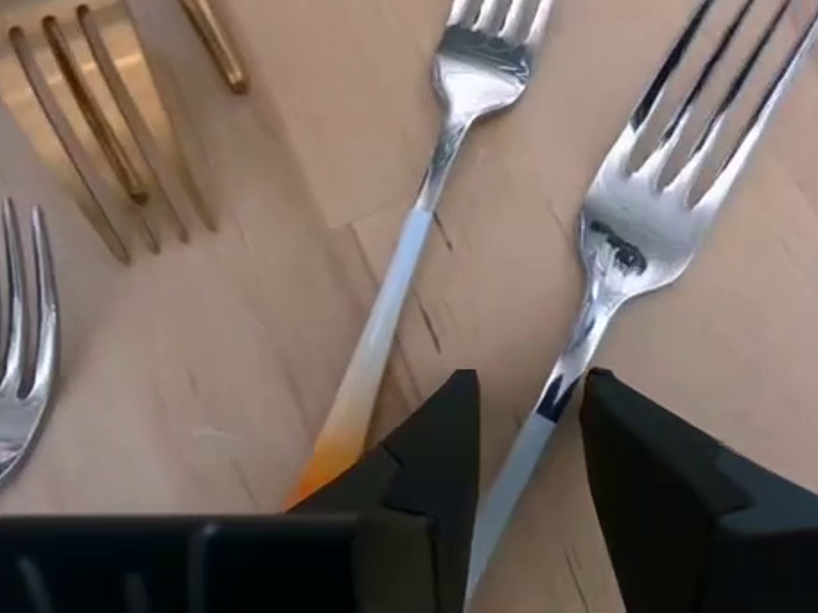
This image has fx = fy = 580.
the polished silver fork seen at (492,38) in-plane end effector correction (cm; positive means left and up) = [+0.9, +6.3]
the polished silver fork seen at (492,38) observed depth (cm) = 12.4
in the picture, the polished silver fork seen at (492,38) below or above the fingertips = above
